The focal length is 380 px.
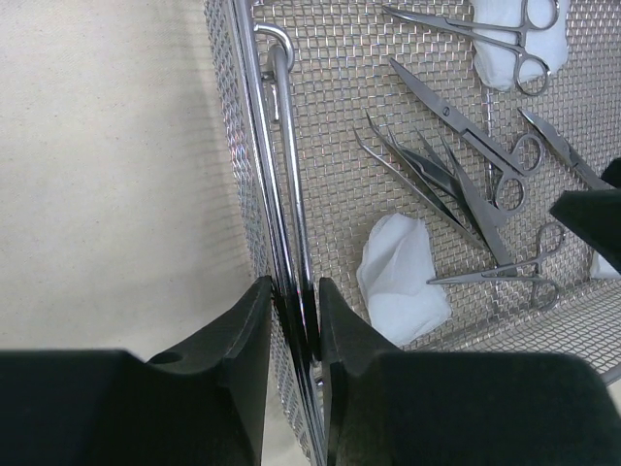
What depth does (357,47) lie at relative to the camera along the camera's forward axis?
0.198 m

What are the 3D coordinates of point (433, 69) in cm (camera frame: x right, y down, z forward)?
(6.9, -9.8, 21.9)

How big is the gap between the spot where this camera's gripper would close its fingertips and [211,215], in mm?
59

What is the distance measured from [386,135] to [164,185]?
121 mm

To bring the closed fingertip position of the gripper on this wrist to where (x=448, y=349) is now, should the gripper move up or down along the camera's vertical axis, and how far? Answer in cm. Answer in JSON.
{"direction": "down", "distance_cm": 5.4}

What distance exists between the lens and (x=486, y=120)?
23.9cm

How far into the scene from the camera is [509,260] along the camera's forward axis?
0.259 m

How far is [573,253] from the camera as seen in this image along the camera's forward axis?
11.13 inches

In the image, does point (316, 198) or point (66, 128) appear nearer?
point (66, 128)

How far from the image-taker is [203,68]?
0.169 meters

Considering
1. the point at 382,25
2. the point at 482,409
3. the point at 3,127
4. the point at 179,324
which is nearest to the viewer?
the point at 482,409

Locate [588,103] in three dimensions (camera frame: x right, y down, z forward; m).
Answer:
(0.202, -0.099, 0.276)

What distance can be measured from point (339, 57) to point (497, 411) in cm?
19.6

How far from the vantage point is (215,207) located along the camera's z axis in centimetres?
18.0

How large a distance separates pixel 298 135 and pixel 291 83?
0.025m

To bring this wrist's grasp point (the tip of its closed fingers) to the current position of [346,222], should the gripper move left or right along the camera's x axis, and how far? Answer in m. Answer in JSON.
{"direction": "right", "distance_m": 0.025}

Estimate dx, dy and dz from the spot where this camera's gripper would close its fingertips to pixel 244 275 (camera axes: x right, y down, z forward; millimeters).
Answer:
(-28, 0, 41)

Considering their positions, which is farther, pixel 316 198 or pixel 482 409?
pixel 316 198

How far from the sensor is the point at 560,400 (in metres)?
0.031

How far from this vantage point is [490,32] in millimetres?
225

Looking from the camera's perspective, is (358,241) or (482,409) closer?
(482,409)

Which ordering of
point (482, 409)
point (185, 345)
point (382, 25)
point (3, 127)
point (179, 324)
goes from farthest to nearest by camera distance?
point (382, 25), point (179, 324), point (3, 127), point (185, 345), point (482, 409)

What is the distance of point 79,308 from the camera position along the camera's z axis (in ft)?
0.531

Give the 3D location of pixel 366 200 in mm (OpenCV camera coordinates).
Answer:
(29, -21, 213)

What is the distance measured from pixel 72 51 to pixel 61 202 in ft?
0.196

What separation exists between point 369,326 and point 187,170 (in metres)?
0.117

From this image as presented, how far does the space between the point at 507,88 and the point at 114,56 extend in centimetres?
22.6
